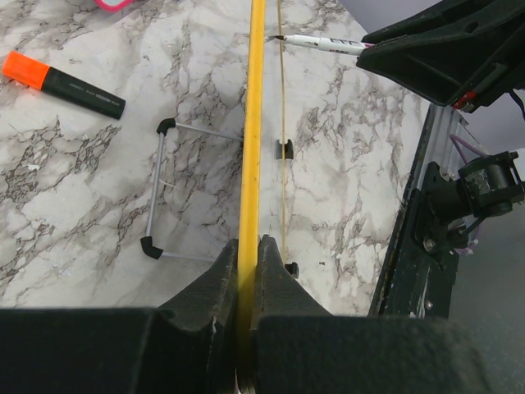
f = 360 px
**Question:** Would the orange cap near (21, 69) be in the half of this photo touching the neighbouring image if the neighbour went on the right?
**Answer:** No.

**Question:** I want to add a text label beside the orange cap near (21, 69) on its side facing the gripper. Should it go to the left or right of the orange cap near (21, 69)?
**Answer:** Right.

